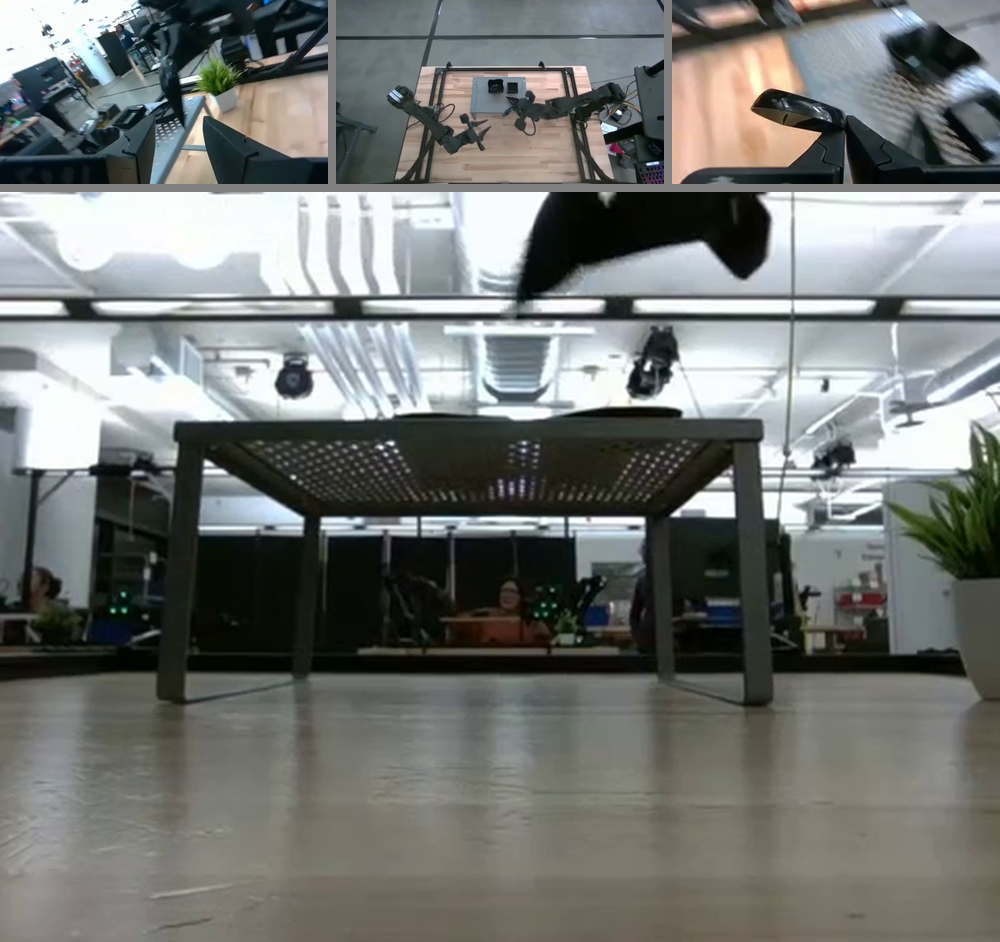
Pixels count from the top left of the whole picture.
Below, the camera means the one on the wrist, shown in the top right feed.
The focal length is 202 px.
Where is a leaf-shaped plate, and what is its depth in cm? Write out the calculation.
Position in the image: (797, 110)
Endpoints: (756, 100), (842, 125)
Size in the image = √((842 − 756)² + (125 − 100)²) = 90 px
Physical size ≈ 4.5 cm
Depth = focal length × physical size ÷ size in the image = 202 × 4.5 ÷ 90 = 10.1 cm
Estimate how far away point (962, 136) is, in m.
0.190
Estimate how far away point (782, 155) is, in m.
0.344
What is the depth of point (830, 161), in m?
0.061
